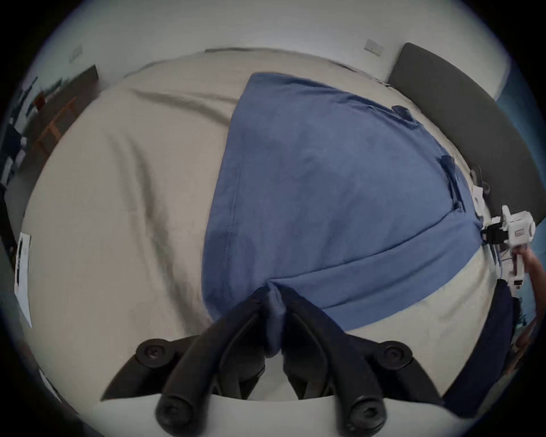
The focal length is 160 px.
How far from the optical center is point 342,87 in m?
0.361

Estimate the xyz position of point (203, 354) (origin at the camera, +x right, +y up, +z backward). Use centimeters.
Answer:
(-2.7, -5.3, -4.4)

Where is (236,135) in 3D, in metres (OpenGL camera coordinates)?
(-0.047, 0.106, -0.185)

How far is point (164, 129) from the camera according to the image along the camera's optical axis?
0.186m

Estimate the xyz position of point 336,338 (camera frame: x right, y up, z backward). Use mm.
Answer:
(27, -52, -54)

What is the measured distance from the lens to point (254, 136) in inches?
7.36

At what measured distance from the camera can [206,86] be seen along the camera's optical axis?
264 mm

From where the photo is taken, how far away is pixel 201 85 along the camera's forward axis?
268 millimetres

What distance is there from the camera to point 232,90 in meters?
0.248

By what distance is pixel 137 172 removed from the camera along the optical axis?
0.505 ft

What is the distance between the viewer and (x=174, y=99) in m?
0.228

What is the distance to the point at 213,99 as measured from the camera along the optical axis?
22.4cm
